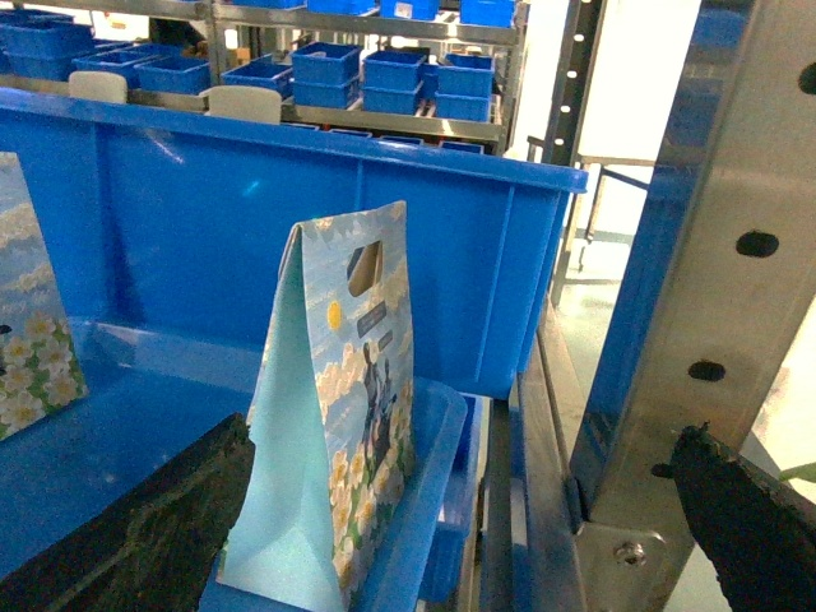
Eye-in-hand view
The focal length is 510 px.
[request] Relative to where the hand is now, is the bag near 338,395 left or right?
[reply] left
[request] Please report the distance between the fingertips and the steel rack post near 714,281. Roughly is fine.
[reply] 12 centimeters
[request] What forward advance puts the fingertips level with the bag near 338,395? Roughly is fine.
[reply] 7 centimeters
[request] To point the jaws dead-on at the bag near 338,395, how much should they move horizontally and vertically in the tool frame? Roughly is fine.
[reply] 4 centimeters to the left / 5 centimeters down
